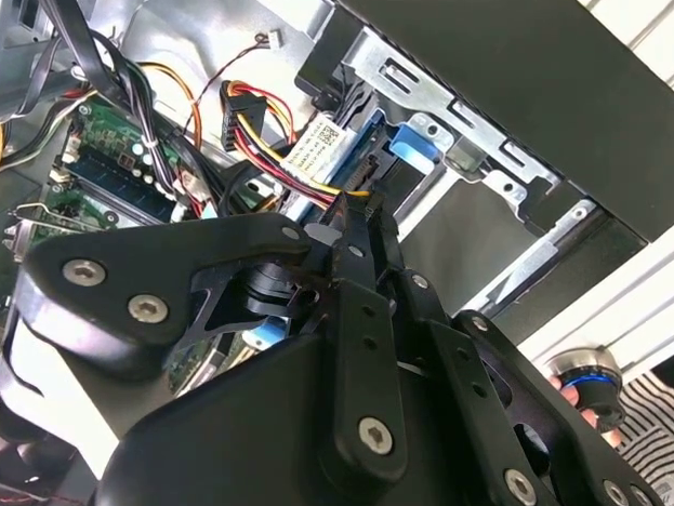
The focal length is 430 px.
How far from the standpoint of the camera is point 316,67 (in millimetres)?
128

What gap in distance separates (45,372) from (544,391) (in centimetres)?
10.1

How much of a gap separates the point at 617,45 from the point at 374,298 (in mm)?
99

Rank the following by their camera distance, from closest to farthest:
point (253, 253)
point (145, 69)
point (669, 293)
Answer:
point (253, 253), point (145, 69), point (669, 293)

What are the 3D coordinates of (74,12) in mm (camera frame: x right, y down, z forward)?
(-103, -94, 164)

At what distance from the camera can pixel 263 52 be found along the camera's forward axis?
11.12 inches

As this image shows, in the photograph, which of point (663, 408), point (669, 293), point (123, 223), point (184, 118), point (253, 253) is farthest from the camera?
point (663, 408)

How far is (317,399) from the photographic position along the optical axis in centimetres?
7.2

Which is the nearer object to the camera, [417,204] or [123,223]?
[417,204]

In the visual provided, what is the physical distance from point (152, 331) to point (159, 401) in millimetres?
11

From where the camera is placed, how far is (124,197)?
0.294 m

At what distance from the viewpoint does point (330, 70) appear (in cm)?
12.8

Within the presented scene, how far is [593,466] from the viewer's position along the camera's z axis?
82mm

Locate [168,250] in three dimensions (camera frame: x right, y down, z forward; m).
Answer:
(-0.033, -0.001, 0.084)

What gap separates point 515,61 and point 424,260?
17.4 cm

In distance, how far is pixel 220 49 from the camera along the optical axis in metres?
0.283

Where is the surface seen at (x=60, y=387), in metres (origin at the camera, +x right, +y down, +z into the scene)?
(-0.044, 0.021, 0.067)

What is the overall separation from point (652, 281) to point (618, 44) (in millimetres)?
320

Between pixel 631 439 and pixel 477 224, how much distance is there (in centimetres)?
60.6

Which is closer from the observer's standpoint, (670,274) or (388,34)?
(388,34)

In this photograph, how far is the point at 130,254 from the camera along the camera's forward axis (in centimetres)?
7.8

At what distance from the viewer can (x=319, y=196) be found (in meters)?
0.167

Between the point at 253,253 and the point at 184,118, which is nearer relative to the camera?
the point at 253,253
